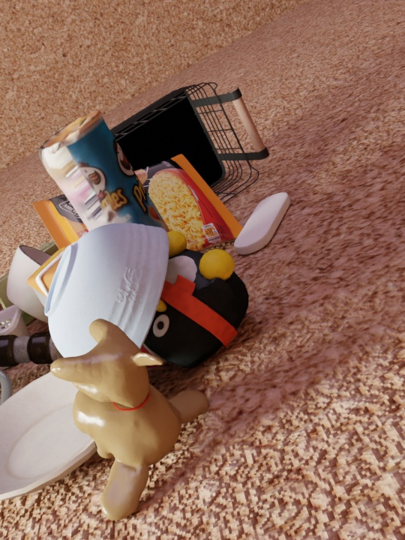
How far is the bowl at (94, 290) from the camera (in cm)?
61.3
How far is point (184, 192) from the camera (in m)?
0.843
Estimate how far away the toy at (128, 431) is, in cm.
52.0
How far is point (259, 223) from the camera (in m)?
0.832
